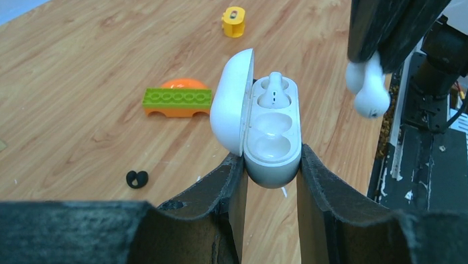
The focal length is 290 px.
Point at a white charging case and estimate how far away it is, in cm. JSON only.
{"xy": [255, 131], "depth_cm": 12.2}
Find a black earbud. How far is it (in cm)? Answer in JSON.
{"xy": [141, 177], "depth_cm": 35.9}
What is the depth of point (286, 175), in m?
0.115
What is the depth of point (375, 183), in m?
0.402
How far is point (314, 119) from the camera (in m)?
0.459
